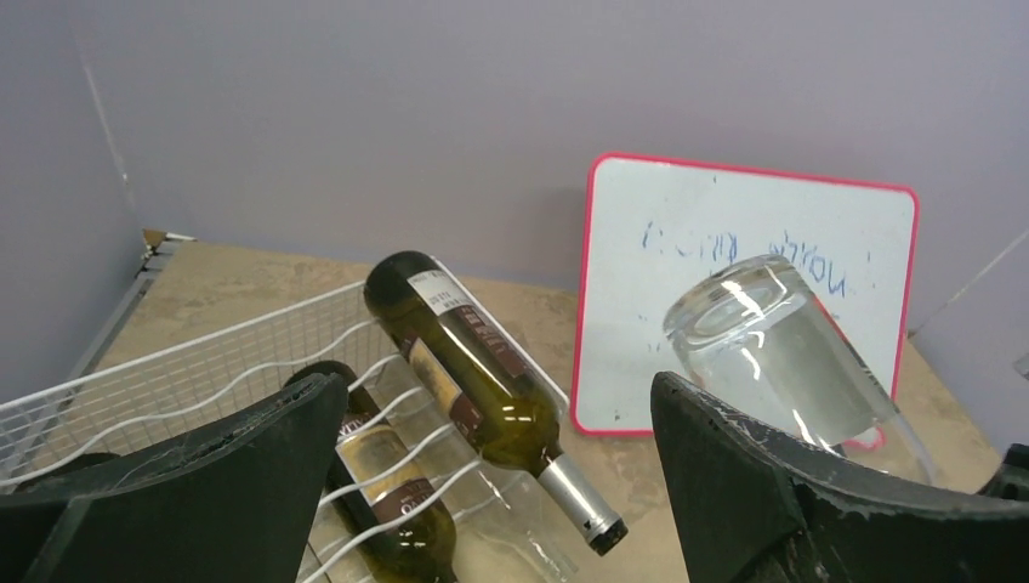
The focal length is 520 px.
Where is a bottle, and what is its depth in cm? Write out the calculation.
Pixel: (483, 383)
Edge pixels: (381, 262), (615, 543)
Apparent size = sqrt((615 - 381)^2 + (543 - 262)^2) = 366 px
True size ≈ 28.8 cm
Distance from the camera = focal length * true size / apparent size = 520 * 28.8 / 366 = 40.9 cm
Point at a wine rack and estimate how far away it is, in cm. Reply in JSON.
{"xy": [119, 409], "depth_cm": 49.0}
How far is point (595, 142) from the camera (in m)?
0.61
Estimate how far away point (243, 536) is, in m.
0.10
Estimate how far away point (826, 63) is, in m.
0.56
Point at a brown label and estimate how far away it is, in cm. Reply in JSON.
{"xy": [487, 334], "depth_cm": 41.3}
